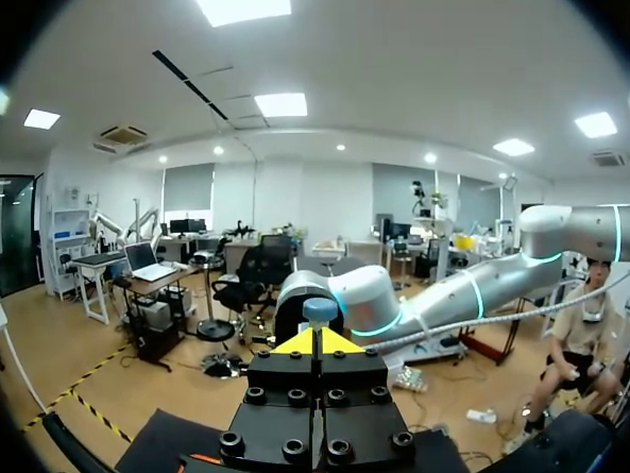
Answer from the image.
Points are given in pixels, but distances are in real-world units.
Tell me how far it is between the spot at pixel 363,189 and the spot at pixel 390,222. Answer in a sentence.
It comes to 96 centimeters.
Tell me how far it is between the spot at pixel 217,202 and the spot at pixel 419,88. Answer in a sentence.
It comes to 466 centimeters.
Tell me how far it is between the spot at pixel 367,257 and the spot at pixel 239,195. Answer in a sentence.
It comes to 319 centimeters.
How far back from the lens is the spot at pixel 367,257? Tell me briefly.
Roughly 480 centimeters.
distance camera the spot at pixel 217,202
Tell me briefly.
493 centimeters or so.
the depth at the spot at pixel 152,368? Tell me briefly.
Roughly 126 centimeters from the viewpoint.
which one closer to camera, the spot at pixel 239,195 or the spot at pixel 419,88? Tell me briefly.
The spot at pixel 419,88, by the look of it.
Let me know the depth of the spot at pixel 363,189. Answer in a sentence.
The camera is 491 centimeters from the spot at pixel 363,189.
